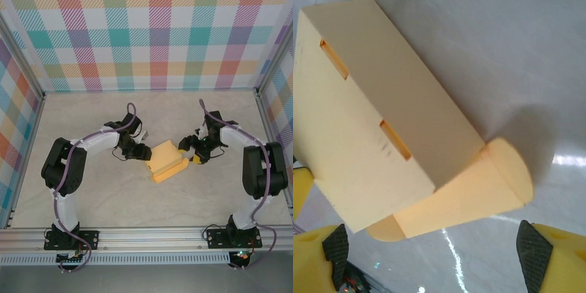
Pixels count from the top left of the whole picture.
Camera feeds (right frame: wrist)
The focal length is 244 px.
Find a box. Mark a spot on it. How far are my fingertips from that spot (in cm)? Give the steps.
Where the fingertips would meet: at (432, 236), depth ≈ 9.3 cm
Box: at (364, 138), depth ≈ 12.4 cm
Ahead = object depth - fingertip depth = 12.4 - 9.3 = 3.1 cm
Right of the fingertips ≈ -3.4 cm
Down from the fingertips ≈ -3.9 cm
Total distance = sqrt(ahead^2 + right^2 + down^2) = sqrt(3.1^2 + (-3.4)^2 + (-3.9)^2) = 6.0 cm
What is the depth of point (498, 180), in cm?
13.6
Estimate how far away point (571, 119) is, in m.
0.100
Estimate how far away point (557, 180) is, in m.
0.117
